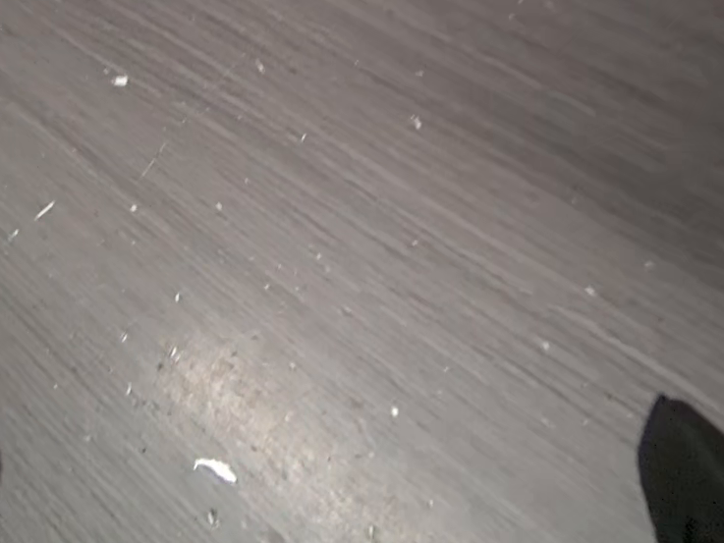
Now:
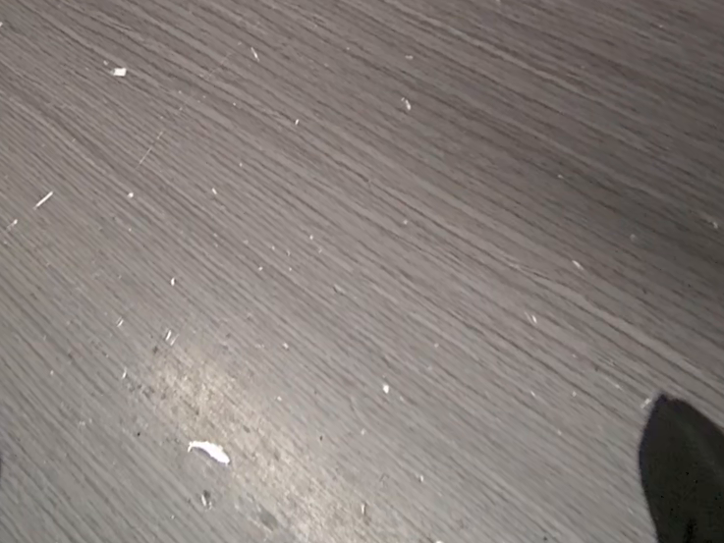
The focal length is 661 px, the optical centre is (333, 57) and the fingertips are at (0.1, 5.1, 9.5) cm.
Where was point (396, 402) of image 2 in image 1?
[405, 425]
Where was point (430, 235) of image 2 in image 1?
[440, 257]
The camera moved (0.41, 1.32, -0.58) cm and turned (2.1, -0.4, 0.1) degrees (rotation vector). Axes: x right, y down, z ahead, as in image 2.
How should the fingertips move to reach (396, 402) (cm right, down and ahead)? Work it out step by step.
Same point in image 1: (405, 425)
Lens distortion: small
Corrected for the turn = (405, 425) rotated by (-2.1, 0.4, -0.1) degrees = (412, 458)
Shift in y = 458 - 402 = 56 px
Pixels from centre = 458 - 57 = 401 px
Depth = (focal length * move down - pixels from centre * move ahead) / shift = (661 * 1.32 - 401 * (-0.58)) / 56 = (872.52 - (-232.58)) / 56 = 1105.1 / 56 = 19.7 cm
Right of the camera ~ 1.9 cm
Down from the camera ~ 9.7 cm
From the fingertips = (right, down, depth) - fingertips = (1.9, 9.7, 19.7) - (0.1, 5.1, 9.5) = (1.8, 4.6, 10.2) cm
Between the fingers? no
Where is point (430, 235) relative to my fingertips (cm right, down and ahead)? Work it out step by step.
Same point in image 1: (440, 257)
Lens distortion: small
Corrected for the turn = (440, 257) rotated by (-2.1, 0.4, -0.1) degrees = (446, 284)
Shift in y = 284 - 235 = 49 px
Pixels from centre = 284 - 57 = 227 px
Depth = (focal length * move down - pixels from centre * move ahead) / shift = (661 * 1.32 - 227 * (-0.58)) / 49 = (872.52 - (-131.66)) / 49 = 1004.18 / 49 = 20.5 cm
Right of the camera ~ 3.0 cm
Down from the camera ~ 5.1 cm
From the fingertips = (right, down, depth) - fingertips = (3.0, 5.1, 20.5) - (0.1, 5.1, 9.5) = (2.9, 0.0, 11.0) cm
Between the fingers? no
